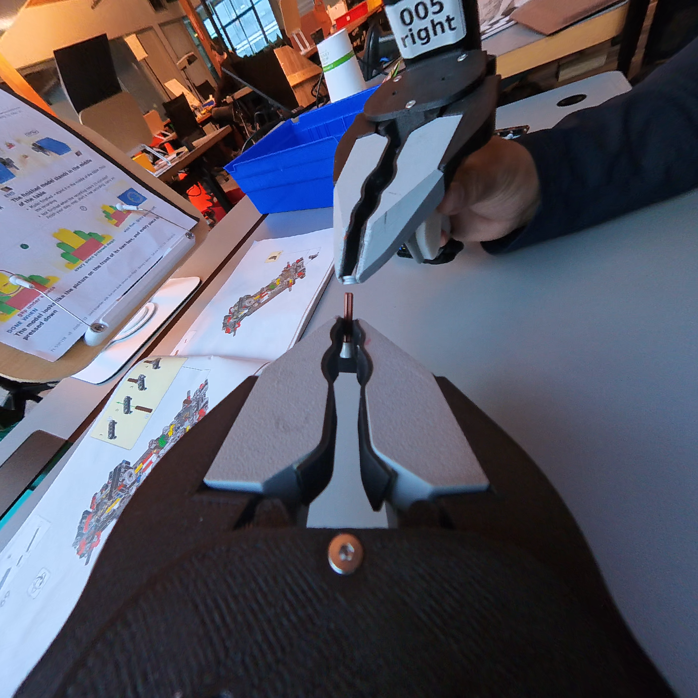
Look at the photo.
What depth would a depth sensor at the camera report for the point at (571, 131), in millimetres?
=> 233 mm
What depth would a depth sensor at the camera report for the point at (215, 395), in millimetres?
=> 268 mm
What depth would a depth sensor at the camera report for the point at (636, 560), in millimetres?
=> 128 mm
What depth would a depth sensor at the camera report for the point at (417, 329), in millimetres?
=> 258 mm
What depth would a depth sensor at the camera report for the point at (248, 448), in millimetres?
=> 72 mm
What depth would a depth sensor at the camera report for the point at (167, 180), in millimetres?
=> 1615 mm
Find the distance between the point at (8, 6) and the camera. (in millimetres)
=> 3909 mm
